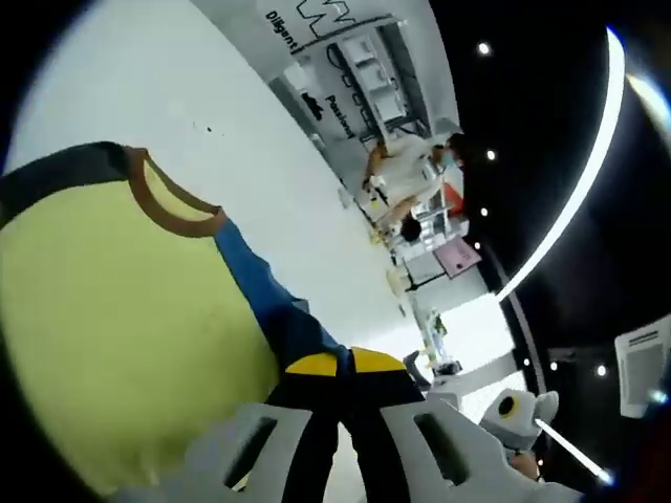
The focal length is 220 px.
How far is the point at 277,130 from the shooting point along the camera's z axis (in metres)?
0.57

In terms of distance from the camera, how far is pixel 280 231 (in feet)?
1.23

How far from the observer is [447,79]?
80.40 inches

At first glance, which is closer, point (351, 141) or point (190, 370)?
point (190, 370)

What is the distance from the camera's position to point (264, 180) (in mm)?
391

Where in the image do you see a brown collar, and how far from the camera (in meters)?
(173, 210), 0.173 meters

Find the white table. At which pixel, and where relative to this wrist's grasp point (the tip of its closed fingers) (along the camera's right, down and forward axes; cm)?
[241,136], offset (-19.0, -27.4, 23.7)

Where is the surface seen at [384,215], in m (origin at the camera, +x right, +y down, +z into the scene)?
(0.295, -0.243, 1.478)

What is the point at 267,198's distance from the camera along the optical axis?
376mm

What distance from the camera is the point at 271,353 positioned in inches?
8.82

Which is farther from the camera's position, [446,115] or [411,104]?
[446,115]

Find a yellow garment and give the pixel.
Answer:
(115, 314)

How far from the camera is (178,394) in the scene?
0.350ft

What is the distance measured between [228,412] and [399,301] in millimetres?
1298

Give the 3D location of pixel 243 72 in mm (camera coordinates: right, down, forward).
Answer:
(-308, -566, 484)

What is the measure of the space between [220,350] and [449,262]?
2127 mm

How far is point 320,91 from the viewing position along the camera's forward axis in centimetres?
205.9

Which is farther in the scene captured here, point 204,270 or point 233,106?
point 233,106

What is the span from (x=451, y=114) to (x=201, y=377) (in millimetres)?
3697

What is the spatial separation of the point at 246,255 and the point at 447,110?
11.373 ft
